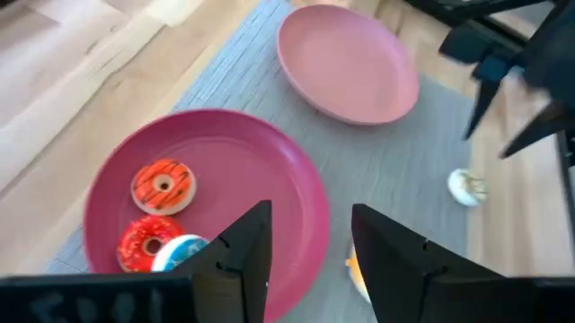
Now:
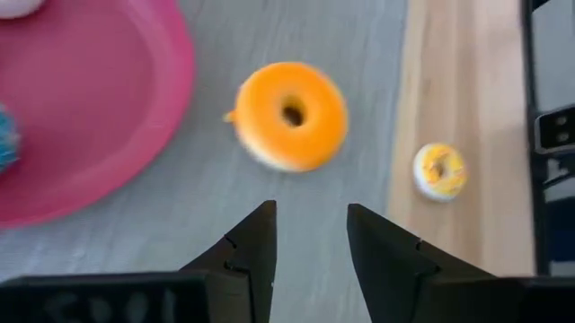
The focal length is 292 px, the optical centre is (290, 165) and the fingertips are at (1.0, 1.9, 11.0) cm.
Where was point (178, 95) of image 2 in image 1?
[316, 243]
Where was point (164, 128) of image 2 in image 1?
[300, 265]
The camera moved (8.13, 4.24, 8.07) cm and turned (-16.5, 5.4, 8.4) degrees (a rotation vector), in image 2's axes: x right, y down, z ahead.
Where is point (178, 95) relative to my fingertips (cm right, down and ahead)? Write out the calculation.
In image 1: (316, 243)
Lens distortion: small
With the camera's turn undone = (316, 243) rotated by (16.5, -5.4, -8.4) degrees = (293, 155)
Parallax in x = 293 - 178 = 115 px
Pixels from centre = 293 - 290 = 3 px
Depth = (focal length · move right - pixels from centre · move ahead) / parallax = (292 · 8.13 - 3 · 8.07) / 115 = (2373.96 - 24.21) / 115 = 2349.75 / 115 = 20.4 cm
Right of the camera = (x - centre x) · depth / focal length = (178 - 290) · 20.4 / 292 = -7.8 cm
Down from the camera = (y - centre y) · depth / focal length = (95 - 165) · 20.4 / 292 = -4.9 cm
Offset = (right, down, depth) - fingertips = (-7.8, -4.9, 20.4) - (1.0, 1.9, 11.0) = (-8.8, -6.8, 9.4) cm
Would closing now pinch that exact spot? no
